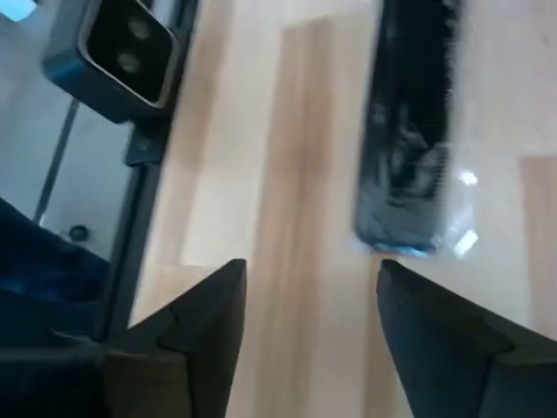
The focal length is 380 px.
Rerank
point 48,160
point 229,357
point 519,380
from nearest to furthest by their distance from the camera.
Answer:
1. point 519,380
2. point 229,357
3. point 48,160

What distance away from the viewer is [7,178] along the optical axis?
1.77 m

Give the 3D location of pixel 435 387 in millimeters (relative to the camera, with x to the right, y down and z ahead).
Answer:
(31, 35, 73)

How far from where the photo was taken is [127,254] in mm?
168

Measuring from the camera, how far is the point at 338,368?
4.49 inches

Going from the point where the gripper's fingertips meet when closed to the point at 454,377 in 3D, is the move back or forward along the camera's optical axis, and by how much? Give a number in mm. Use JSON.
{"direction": "back", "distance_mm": 43}

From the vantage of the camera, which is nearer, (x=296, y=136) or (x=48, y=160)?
(x=296, y=136)

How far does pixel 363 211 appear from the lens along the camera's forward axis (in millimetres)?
126

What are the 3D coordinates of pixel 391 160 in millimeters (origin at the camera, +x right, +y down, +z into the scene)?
(38, -16, 128)

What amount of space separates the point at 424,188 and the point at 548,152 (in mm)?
35

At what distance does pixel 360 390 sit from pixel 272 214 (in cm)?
6.6

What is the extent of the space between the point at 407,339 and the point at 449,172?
0.06 metres

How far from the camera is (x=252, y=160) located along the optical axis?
0.15 m

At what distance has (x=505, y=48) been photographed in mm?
124

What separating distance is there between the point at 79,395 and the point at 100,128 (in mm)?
1748

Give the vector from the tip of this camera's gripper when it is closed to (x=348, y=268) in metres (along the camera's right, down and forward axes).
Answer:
(0.013, 0.001, 0.013)

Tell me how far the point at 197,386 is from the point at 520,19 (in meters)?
0.15

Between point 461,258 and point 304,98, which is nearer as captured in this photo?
point 461,258

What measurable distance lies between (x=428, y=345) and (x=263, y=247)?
0.07 meters

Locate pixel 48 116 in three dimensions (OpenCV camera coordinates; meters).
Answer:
(-1.109, -0.444, 1.792)

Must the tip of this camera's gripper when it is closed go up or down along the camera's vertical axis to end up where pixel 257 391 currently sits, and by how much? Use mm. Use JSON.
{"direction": "down", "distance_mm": 41}

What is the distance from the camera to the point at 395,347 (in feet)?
0.30

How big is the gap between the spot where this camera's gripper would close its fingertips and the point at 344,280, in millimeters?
17

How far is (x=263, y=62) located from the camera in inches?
6.67

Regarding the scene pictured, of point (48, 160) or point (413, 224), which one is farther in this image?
point (48, 160)

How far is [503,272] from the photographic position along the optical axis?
104mm

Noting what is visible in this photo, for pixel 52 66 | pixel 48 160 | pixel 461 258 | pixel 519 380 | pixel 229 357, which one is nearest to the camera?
pixel 519 380
